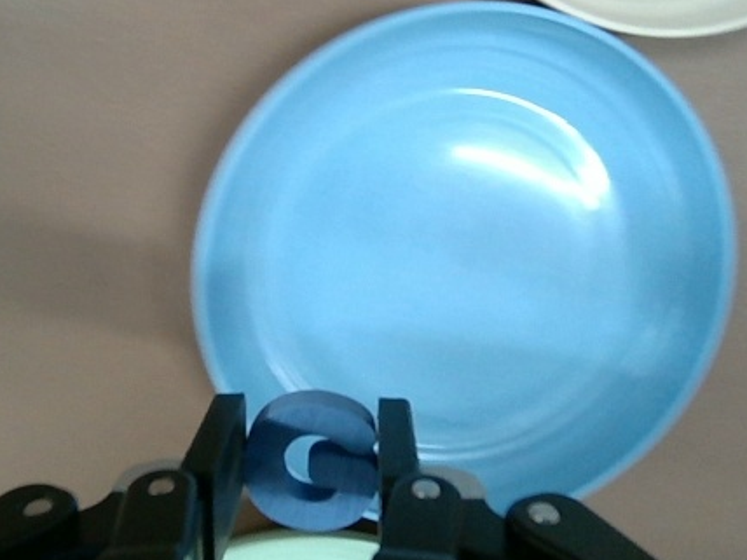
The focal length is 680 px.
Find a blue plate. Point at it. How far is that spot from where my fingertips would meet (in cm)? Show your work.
Where the fingertips would meet: pixel (310, 455), depth ≈ 16.4 cm
Blue plate: pixel (470, 218), depth ≈ 26.0 cm
Ahead = object depth − fingertip depth = 26.0 − 16.4 = 9.6 cm
Right of the fingertips ≈ 5.5 cm
Down from the fingertips ≈ -5.5 cm
Distance = √(ahead² + right² + down²) = √(9.6² + 5.5² + (-5.5)²) = 12.4 cm
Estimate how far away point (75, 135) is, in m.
0.246
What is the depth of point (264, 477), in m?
0.151
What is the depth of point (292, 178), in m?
0.247
